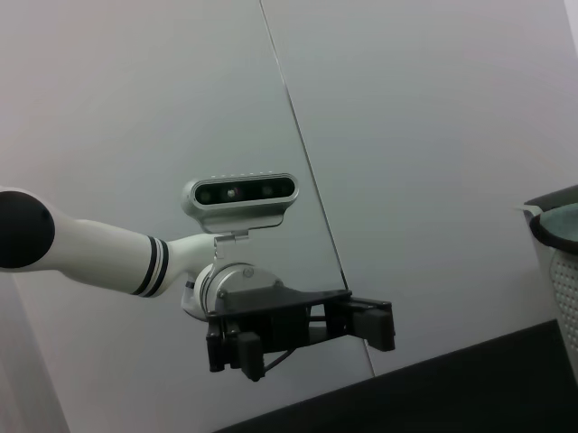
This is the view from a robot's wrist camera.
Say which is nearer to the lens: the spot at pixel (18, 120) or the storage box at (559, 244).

storage box at (559, 244)

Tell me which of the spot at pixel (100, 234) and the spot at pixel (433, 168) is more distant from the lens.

spot at pixel (433, 168)

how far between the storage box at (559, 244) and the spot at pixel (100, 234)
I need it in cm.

37.2

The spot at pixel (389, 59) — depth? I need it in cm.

75.8

